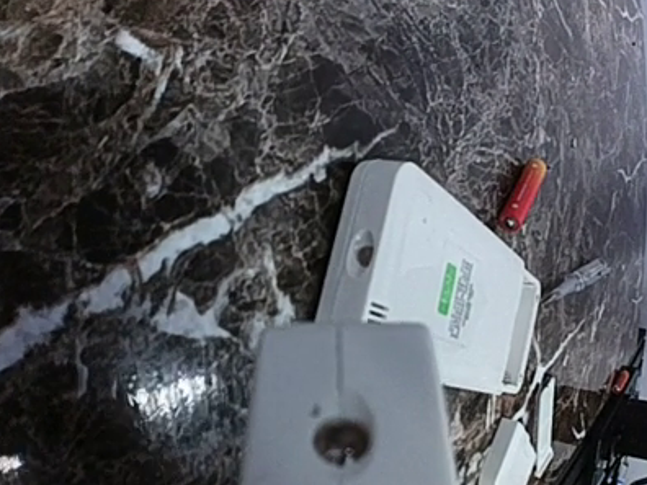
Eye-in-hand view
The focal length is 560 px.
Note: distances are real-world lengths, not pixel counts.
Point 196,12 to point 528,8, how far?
Around 20.3 centimeters.
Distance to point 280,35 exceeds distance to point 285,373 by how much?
It's 4.3 centimeters farther away.
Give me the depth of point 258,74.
It's 12.3 centimeters away.
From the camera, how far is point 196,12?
Approximately 10.7 centimeters.
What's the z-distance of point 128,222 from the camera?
About 10.0 centimeters from the camera.
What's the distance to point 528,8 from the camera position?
Close to 25.0 centimeters.
